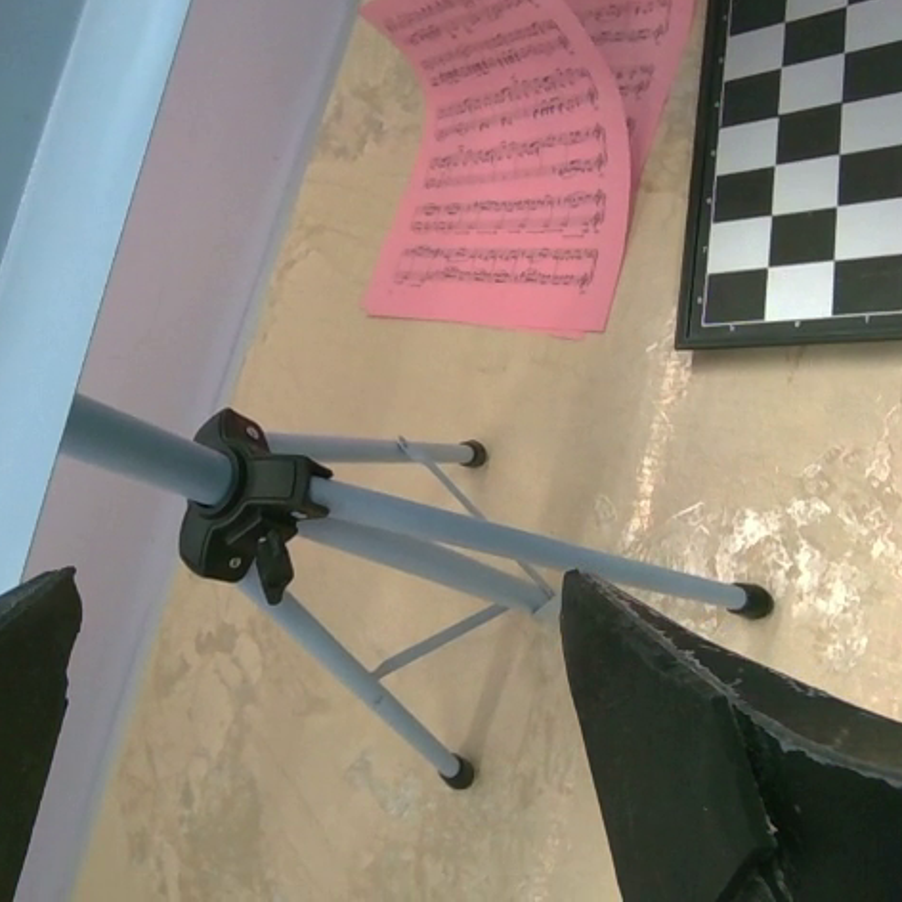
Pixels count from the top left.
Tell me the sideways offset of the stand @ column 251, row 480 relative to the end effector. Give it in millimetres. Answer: Left 30 mm.
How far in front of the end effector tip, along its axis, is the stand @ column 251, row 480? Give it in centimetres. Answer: 10.1 cm.
